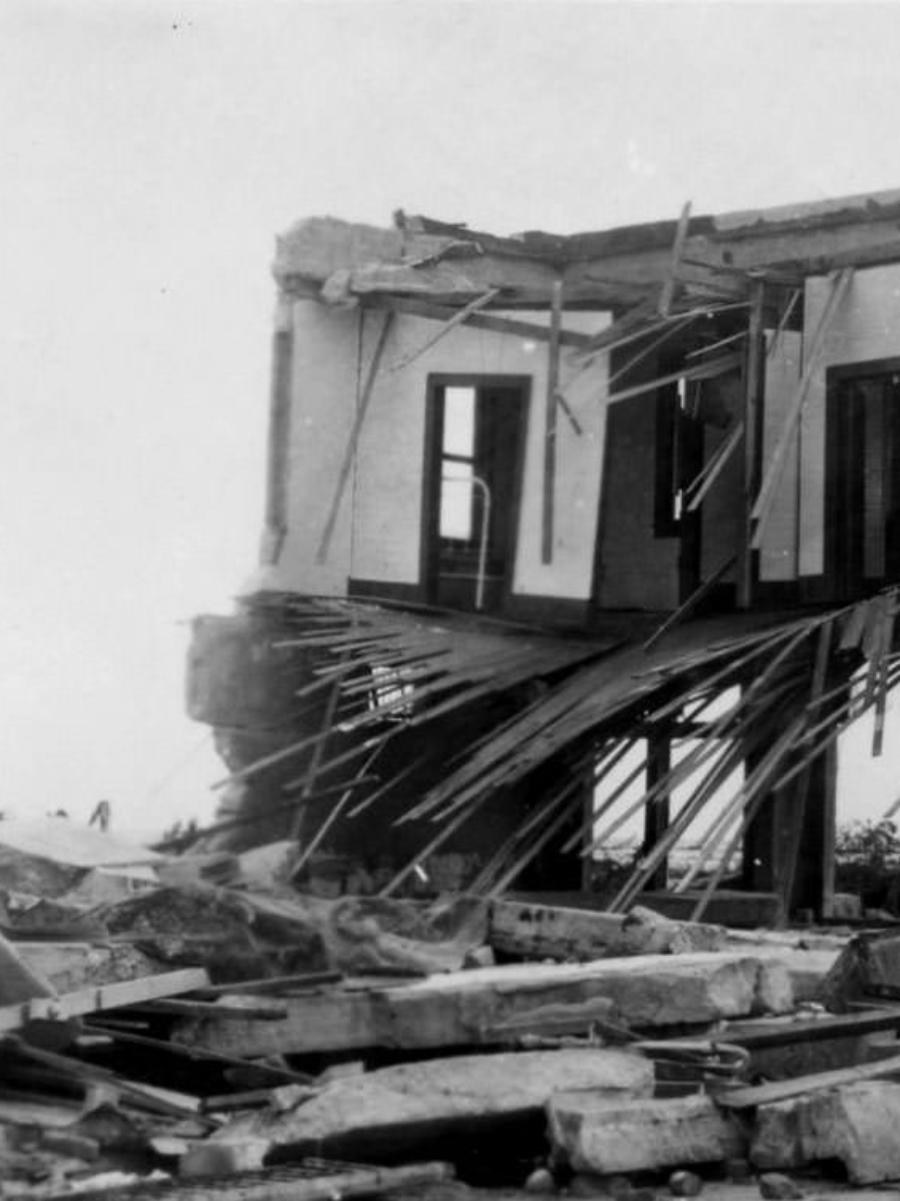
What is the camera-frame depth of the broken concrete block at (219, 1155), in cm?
750.8
